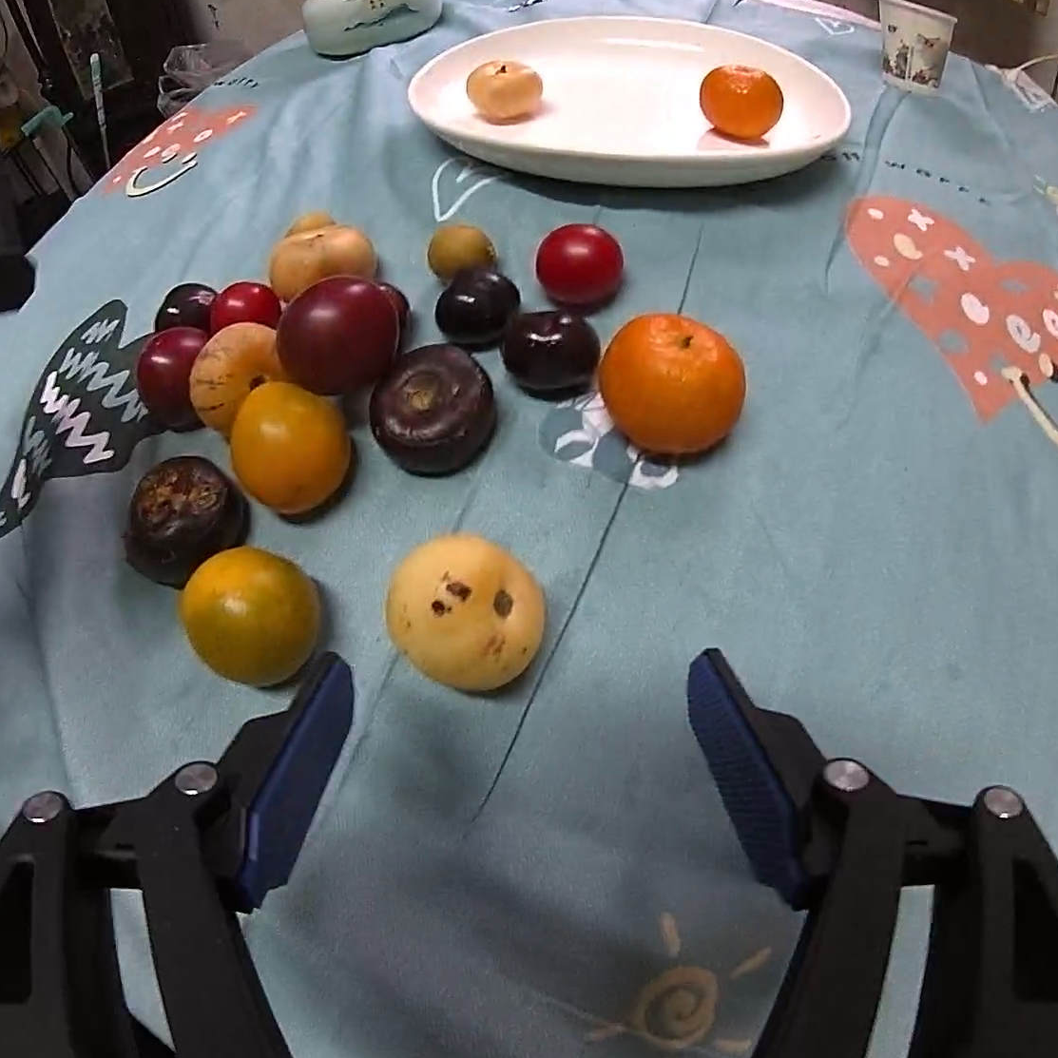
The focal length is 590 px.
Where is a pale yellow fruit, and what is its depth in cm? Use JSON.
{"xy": [465, 611], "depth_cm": 12.5}
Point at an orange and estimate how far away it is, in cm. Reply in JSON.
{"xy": [671, 379], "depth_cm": 15.4}
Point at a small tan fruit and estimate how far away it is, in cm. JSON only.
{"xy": [460, 246], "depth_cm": 20.6}
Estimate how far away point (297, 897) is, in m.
0.122
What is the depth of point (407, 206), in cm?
24.9
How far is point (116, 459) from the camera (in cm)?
19.6
